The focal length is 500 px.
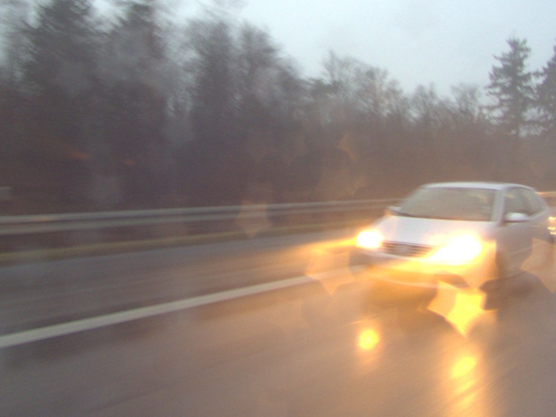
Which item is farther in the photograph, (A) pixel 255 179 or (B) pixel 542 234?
(A) pixel 255 179

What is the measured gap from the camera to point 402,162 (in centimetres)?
5355

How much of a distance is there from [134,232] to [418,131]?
205 ft

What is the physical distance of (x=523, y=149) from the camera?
68.2 m

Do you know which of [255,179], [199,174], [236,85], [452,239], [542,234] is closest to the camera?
[452,239]

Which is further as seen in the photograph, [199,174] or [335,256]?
[199,174]

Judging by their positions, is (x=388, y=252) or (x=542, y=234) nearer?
(x=388, y=252)

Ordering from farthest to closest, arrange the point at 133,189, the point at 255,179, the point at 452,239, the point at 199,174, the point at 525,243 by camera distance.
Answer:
the point at 199,174, the point at 255,179, the point at 133,189, the point at 525,243, the point at 452,239

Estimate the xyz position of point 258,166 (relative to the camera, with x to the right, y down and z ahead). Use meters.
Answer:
(-1.22, -2.47, 31.08)

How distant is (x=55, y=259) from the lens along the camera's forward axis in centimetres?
864

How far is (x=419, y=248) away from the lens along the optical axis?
22.4 ft

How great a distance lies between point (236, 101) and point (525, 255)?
41.1 meters

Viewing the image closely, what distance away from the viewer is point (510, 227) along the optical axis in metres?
7.04

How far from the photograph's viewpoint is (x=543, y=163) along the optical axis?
50134 mm

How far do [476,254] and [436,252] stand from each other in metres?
0.44

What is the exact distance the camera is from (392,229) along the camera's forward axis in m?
7.27

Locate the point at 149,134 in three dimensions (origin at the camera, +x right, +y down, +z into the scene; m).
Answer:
(-8.58, -4.77, 32.71)

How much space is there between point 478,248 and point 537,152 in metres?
68.2

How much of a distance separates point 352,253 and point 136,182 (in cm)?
1740

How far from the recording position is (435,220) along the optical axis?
718 cm

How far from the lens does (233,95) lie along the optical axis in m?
46.8

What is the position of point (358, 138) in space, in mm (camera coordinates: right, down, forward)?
(11178, -9590, 73951)

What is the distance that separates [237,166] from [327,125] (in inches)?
996
